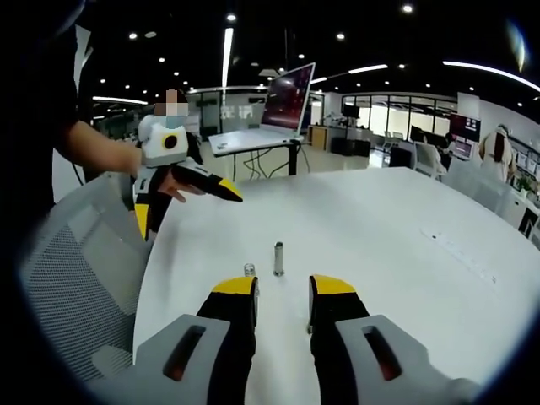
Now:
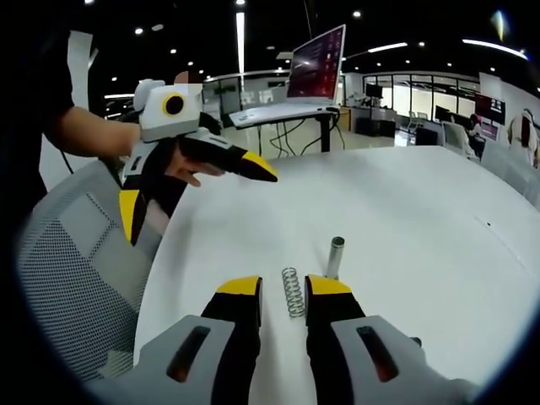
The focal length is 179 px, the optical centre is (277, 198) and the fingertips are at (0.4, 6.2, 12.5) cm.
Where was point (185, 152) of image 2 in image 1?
[175, 176]
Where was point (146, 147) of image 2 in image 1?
[148, 171]
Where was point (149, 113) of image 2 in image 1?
[152, 146]
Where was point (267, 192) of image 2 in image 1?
[238, 210]
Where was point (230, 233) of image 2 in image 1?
[209, 241]
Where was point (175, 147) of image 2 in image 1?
[168, 171]
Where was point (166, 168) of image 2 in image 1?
[159, 186]
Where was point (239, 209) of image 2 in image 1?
[216, 223]
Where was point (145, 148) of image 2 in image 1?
[148, 172]
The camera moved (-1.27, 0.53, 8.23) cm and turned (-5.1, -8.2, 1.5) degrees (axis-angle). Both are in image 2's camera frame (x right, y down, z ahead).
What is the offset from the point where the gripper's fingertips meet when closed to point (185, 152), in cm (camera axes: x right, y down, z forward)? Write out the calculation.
Same point in image 1: (175, 176)
Lens distortion: too large to triangulate
Estimated depth ≈ 20.4 cm
Right of the camera ≈ -11.9 cm
Down from the camera ≈ -6.0 cm
From the fingertips = (right, down, depth) - fingertips = (-11.9, -6.0, 20.4) - (0.4, 6.2, 12.5) = (-12.3, -12.2, 7.9) cm
If I closed now, would that point be between the fingertips? no
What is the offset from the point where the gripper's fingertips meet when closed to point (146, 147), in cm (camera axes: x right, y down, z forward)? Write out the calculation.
Same point in image 1: (148, 171)
Lens distortion: large, but it mostly cancels out here
Corrected for the turn = (148, 171) rotated by (5.1, 8.2, -1.5) degrees = (181, 160)
Disparity in x = 181 - 146 = 35 px
Pixels from centre = 181 - 277 = -96 px
Depth = (focal length * move right - pixels from centre * move ahead) / disparity = (179 * (-1.27) - (-96) * 8.23) / 35 = (-227.33 - (-790.08)) / 35 = 562.75 / 35 = 16.1 cm
Right of the camera ≈ -15.3 cm
Down from the camera ≈ -6.0 cm
From the fingertips = (right, down, depth) - fingertips = (-15.3, -6.0, 16.1) - (0.4, 6.2, 12.5) = (-15.7, -12.2, 3.6) cm
If I closed now, would that point be between the fingertips? no
